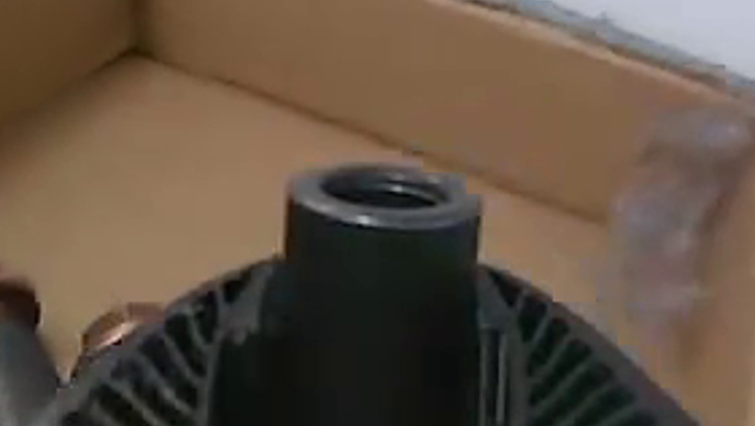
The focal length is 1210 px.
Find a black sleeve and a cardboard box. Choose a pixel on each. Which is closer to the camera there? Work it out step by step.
Black sleeve: at (368, 357), depth ≈ 10.8 cm
Cardboard box: at (451, 103), depth ≈ 26.3 cm
Compare the depths: 10.8 < 26.3
Closer to the camera: black sleeve
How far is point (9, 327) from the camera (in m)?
0.177
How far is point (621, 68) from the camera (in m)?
0.249
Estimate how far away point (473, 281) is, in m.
0.113
